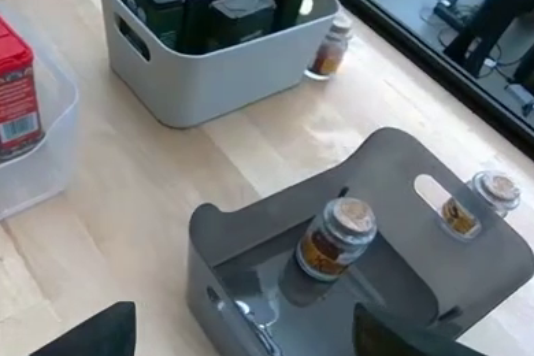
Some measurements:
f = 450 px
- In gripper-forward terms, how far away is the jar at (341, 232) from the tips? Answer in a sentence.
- The remaining forward travel before the fingers are even with the jar at (341, 232) is 0.184m.
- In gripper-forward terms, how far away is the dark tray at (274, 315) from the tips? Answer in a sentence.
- The remaining forward travel before the fingers are even with the dark tray at (274, 315) is 0.184m.
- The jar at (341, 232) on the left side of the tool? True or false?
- False.
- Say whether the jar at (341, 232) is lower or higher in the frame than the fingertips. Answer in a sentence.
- The jar at (341, 232) is higher in the frame.
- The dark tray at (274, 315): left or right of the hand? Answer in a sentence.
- Compared with the jaws, the dark tray at (274, 315) is off to the right.
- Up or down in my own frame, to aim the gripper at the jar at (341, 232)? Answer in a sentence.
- In the tool frame, the vertical direction toward the jar at (341, 232) is down.
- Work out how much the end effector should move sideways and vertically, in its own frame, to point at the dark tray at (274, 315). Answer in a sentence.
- The sideways and vertical offset from the gripper's axis to the dark tray at (274, 315) is 0.040m right and 0.105m down.
